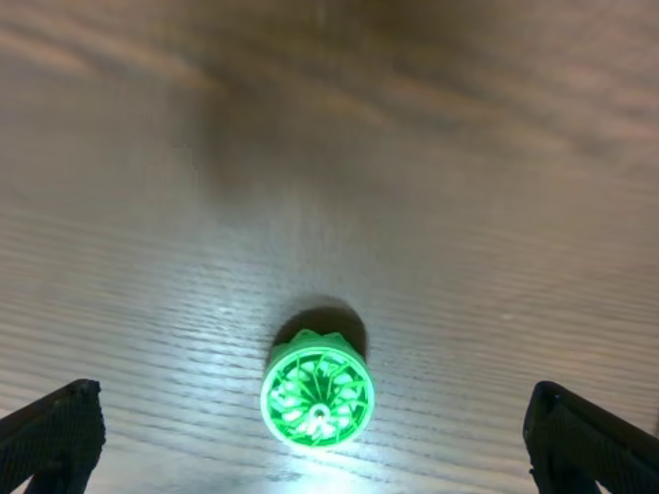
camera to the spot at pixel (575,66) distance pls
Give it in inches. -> 8.2 inches
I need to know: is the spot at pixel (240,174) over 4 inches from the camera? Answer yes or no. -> yes
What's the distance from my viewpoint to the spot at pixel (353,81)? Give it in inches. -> 7.8 inches
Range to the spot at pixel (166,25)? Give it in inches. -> 7.4 inches
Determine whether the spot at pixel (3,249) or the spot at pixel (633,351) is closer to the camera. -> the spot at pixel (3,249)
